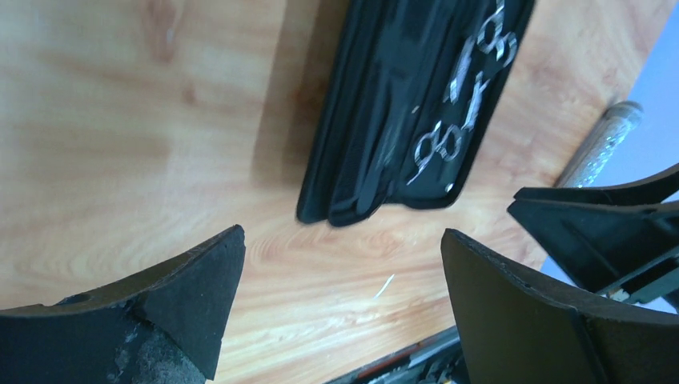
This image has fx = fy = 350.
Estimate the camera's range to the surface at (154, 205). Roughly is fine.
The surface at (154, 205) sits 18 centimeters from the camera.
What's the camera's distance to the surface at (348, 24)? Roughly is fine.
The camera depth at the surface at (348, 24) is 18 centimeters.
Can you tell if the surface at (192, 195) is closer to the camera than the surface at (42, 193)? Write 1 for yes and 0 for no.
0
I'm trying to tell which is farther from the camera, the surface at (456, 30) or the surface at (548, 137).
Given the surface at (456, 30) and the surface at (548, 137), the farther one from the lens is the surface at (548, 137).
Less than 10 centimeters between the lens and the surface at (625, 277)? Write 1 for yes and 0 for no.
0
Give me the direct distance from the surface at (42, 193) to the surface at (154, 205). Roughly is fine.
distance from the surface at (42, 193) to the surface at (154, 205) is roughly 4 centimeters
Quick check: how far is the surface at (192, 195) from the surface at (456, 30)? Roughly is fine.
Measured in 3D, the distance from the surface at (192, 195) to the surface at (456, 30) is 22 centimeters.
